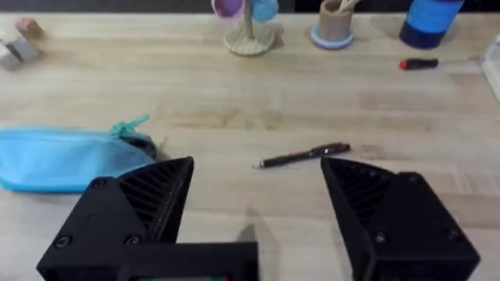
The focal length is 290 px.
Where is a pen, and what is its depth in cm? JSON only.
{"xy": [333, 148], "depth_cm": 41.1}
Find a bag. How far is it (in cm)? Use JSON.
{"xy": [55, 157], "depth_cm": 35.0}
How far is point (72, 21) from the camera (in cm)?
64.4
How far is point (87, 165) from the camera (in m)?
0.35
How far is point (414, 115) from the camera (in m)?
0.45
